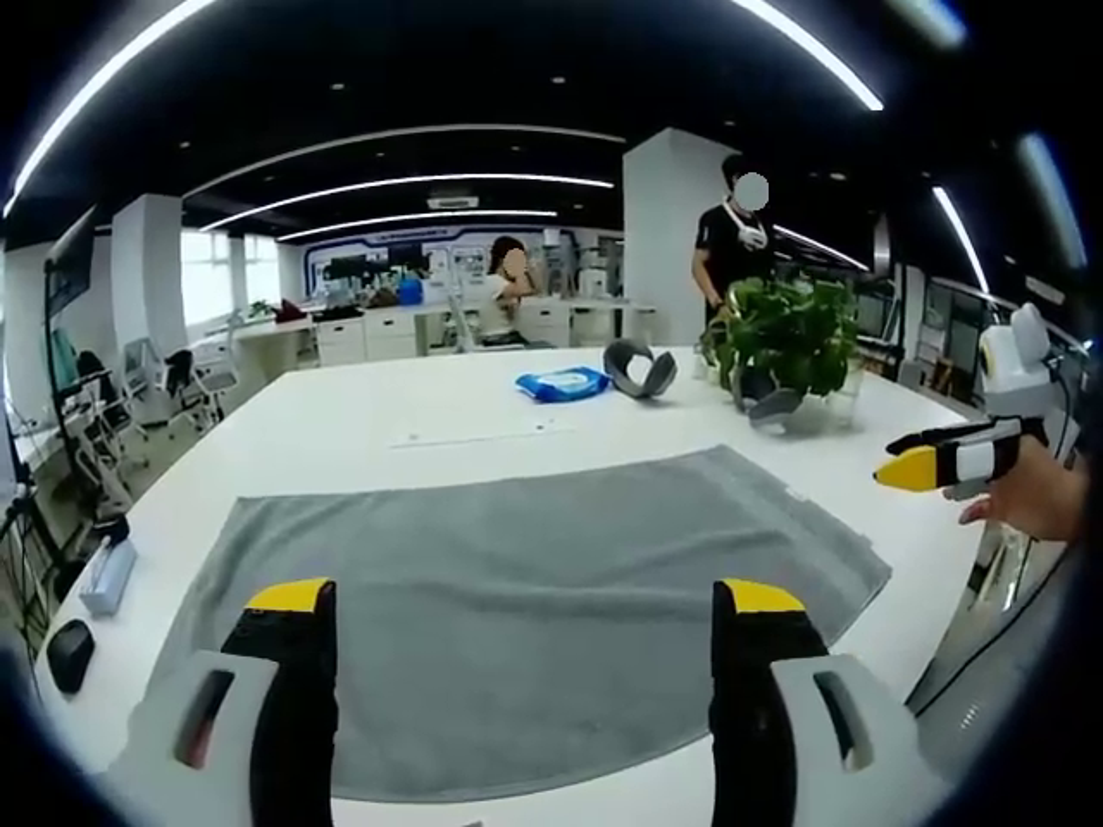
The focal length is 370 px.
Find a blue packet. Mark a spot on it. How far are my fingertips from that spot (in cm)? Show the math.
Where the fingertips would meet: pixel (529, 560), depth: about 12.4 cm
Blue packet: pixel (576, 383), depth: about 73.8 cm
Ahead = object depth - fingertip depth = 73.8 - 12.4 = 61.4 cm
Right of the fingertips: about 8.3 cm
Down from the fingertips: about -12.3 cm
Straight-line distance = sqrt(ahead^2 + right^2 + down^2) = sqrt(61.4^2 + 8.3^2 + (-12.3)^2) = 63.2 cm
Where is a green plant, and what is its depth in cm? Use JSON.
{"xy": [790, 335], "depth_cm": 57.3}
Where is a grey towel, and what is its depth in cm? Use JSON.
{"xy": [523, 619], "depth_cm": 25.1}
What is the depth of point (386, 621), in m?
0.238
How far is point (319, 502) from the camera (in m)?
0.378
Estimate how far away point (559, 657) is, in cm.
21.7
